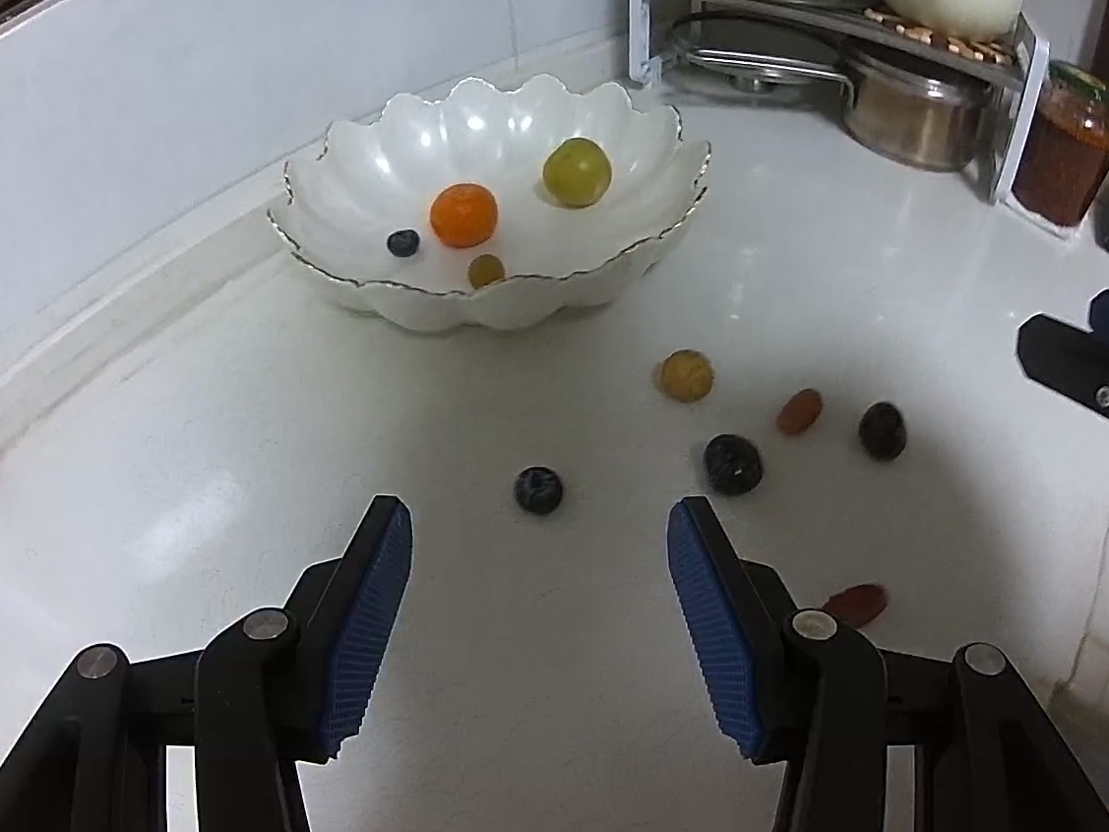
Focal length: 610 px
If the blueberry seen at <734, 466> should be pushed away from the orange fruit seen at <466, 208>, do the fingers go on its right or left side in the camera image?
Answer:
left
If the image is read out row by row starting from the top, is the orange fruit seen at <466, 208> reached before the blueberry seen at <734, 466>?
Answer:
yes
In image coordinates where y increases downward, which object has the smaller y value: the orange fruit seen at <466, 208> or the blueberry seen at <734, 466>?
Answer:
the orange fruit
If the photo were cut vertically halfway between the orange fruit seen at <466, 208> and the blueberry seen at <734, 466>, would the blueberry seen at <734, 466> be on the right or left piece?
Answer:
right
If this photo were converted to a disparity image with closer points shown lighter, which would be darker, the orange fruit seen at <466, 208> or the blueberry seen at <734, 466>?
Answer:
the orange fruit
